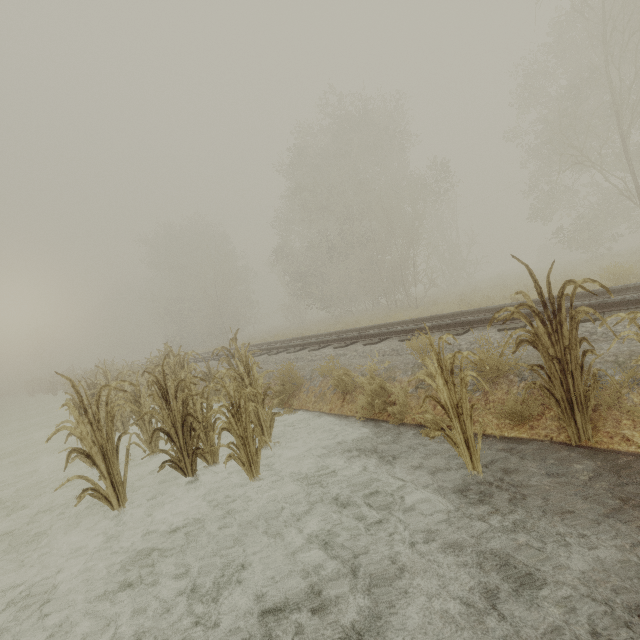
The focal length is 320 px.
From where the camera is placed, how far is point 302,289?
25.1 meters

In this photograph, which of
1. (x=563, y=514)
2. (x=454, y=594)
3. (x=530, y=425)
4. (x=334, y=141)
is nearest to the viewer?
(x=454, y=594)

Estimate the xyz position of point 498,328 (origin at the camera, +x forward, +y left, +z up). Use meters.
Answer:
(5.55, -3.09, -0.15)

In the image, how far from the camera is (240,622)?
226cm

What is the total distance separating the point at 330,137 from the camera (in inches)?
1006

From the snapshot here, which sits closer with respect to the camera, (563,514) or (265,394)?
(563,514)

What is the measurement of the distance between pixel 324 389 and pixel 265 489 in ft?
8.34

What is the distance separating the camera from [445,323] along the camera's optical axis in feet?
21.6

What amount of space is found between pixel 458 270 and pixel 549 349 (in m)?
29.5

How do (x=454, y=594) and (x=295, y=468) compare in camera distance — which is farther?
(x=295, y=468)

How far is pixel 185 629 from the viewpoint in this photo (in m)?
2.32

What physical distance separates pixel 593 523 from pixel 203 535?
3440 mm

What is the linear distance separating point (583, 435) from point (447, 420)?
1288 millimetres

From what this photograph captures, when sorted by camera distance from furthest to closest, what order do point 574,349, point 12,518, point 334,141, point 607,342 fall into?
point 334,141
point 12,518
point 607,342
point 574,349

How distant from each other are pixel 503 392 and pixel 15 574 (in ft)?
19.5

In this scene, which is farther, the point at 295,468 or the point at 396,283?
the point at 396,283

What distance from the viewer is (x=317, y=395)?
627 centimetres

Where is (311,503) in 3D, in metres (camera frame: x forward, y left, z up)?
(3.40, 0.09, -1.95)

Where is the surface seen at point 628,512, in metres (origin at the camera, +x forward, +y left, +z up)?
(2.25, -2.17, -1.35)

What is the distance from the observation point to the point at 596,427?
313 cm

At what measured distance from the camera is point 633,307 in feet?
15.1
